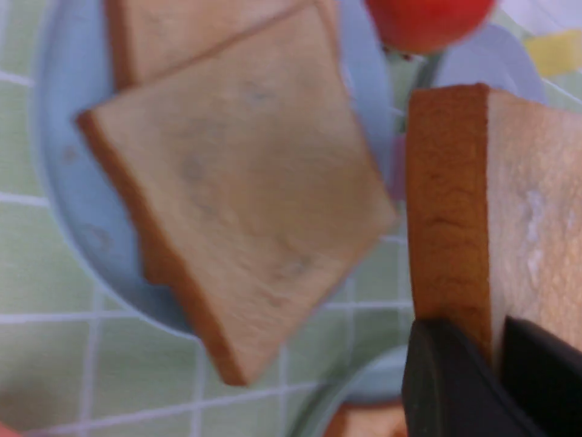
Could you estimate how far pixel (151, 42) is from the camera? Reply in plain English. 18.0 cm, roughly.
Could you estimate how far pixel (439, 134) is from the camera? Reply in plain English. 10.9 cm, roughly.
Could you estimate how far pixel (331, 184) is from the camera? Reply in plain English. 22.4 cm, roughly.
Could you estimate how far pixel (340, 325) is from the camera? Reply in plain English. 28.2 cm, roughly.
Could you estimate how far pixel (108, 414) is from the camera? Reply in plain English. 19.1 cm, roughly.
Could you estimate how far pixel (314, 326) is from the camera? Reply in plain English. 26.9 cm, roughly.
